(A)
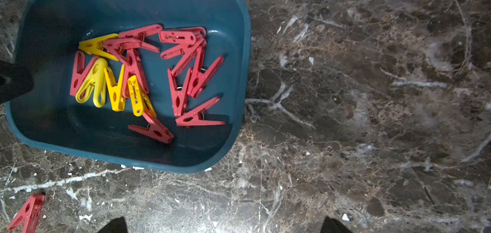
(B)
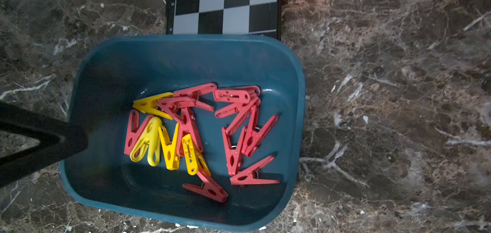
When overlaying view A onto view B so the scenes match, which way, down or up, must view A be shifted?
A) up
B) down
B
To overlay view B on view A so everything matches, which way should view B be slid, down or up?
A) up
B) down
A
